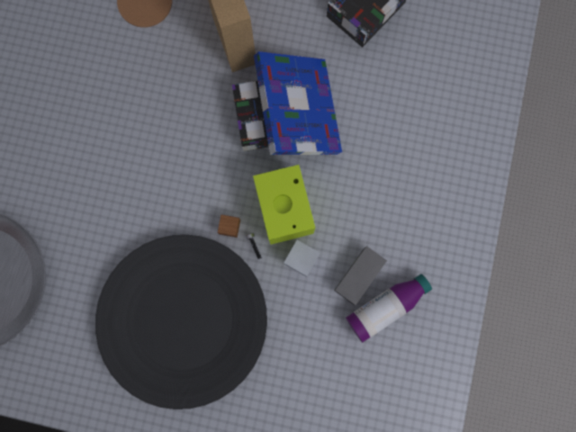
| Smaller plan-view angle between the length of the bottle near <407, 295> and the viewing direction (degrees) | 59 |
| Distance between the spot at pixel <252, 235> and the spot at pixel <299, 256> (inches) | 3 |
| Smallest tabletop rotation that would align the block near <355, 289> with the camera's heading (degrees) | 38 |
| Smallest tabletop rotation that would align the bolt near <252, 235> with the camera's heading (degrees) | 22 |
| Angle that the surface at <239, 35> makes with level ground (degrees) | 90 |
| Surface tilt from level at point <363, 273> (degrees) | 0 |
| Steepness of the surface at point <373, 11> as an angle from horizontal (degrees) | 0 |
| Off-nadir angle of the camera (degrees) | 8 |
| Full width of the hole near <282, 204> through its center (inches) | 1 |
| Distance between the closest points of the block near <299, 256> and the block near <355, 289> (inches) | 2 |
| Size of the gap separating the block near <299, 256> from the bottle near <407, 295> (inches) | 3 |
